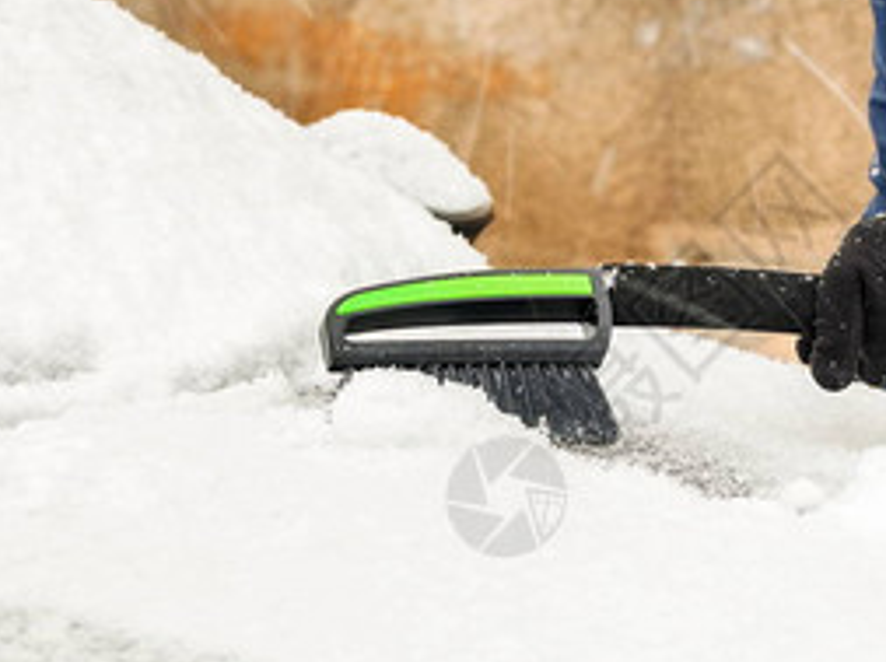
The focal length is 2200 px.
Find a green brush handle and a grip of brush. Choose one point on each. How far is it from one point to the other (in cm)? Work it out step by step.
Green brush handle: at (789, 309), depth ≈ 129.1 cm
Grip of brush: at (712, 299), depth ≈ 128.6 cm
Gap across the image ≈ 4.6 cm
Depth gap = 129.1 − 128.6 = 0.5 cm
Distance = √(gap across the image² + depth gap²) = √(4.6² + 0.5²) = 4.6 cm
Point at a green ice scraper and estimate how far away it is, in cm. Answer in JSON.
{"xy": [583, 313], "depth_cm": 131.8}
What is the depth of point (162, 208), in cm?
144.9
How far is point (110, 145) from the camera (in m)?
1.477
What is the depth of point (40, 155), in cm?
143.5
